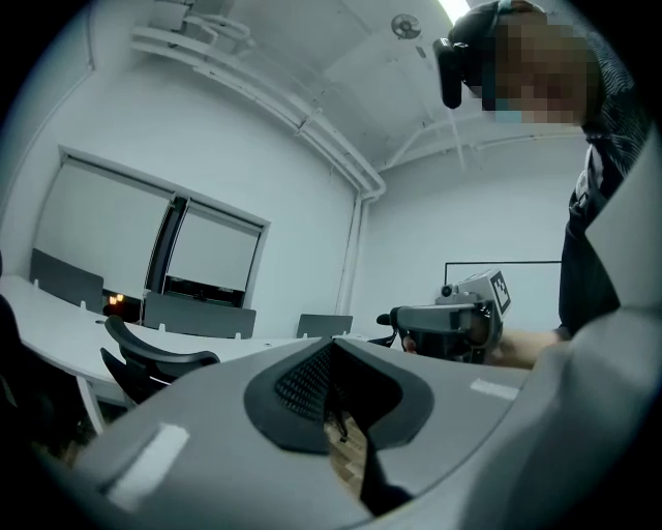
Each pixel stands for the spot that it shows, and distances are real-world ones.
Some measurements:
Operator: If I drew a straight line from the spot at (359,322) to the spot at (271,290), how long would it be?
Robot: Looks like 1.32 metres.
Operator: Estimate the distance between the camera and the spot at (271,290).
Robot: 1.37 metres.
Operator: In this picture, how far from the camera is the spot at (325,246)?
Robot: The camera is 1.87 metres from the spot at (325,246).
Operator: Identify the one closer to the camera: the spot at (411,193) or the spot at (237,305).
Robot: the spot at (237,305)
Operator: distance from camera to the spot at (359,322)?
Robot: About 2.08 metres from the camera.
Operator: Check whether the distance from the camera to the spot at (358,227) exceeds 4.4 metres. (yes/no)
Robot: No
